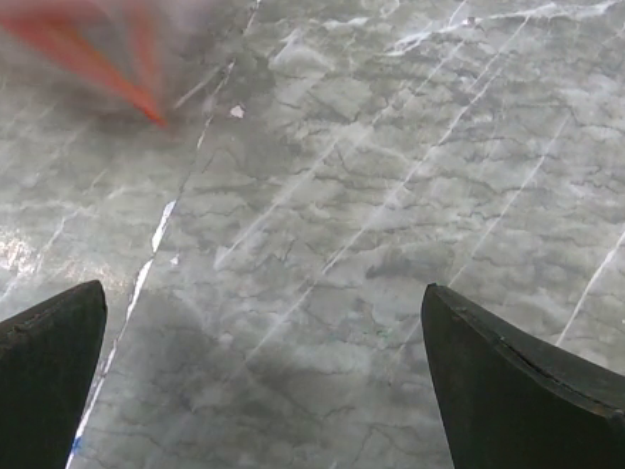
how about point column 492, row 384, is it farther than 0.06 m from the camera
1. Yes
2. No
1

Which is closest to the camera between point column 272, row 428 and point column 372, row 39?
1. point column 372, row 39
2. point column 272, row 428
2

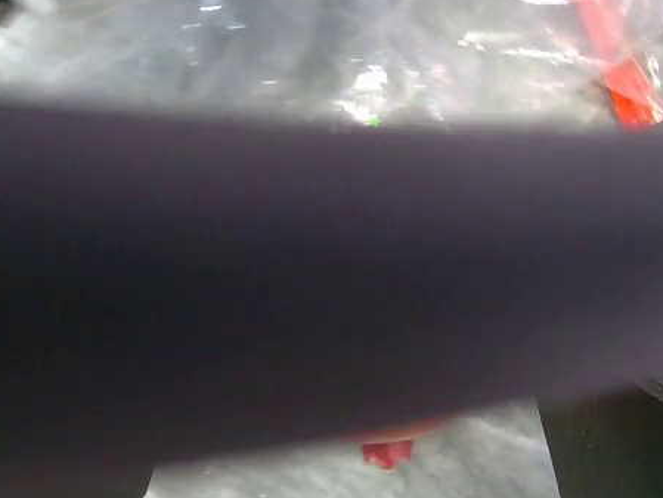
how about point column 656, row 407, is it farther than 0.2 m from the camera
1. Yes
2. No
2

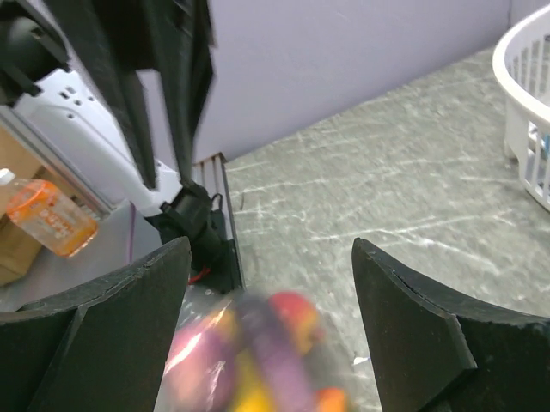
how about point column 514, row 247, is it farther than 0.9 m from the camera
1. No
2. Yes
1

